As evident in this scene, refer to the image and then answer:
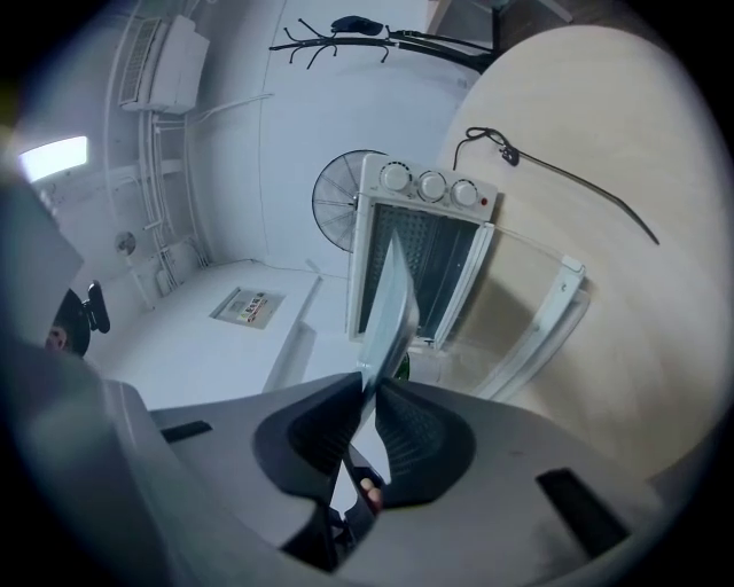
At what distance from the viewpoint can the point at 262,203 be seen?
59.37 inches

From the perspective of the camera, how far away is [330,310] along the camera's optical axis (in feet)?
4.960

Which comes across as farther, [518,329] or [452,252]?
[452,252]

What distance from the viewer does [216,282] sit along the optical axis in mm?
1520

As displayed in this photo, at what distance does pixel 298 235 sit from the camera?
1.704m

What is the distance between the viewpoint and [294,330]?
1276mm

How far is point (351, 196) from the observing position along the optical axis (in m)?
1.148

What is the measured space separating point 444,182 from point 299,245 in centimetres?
175.9

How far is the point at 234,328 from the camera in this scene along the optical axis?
1.104 meters

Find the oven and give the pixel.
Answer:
(419,258)

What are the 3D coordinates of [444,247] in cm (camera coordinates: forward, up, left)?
(40.4, 10.1, -19.0)

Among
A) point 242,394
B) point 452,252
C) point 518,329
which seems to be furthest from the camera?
point 242,394

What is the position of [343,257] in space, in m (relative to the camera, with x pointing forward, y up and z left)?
(1.813, 0.324, 0.262)

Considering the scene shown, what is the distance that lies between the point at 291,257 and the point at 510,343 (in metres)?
2.002

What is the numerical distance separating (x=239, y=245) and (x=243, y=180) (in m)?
0.766

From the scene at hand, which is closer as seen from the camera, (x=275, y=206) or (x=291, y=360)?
(x=291, y=360)

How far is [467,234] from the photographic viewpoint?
0.357 metres

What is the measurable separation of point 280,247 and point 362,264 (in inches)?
70.04
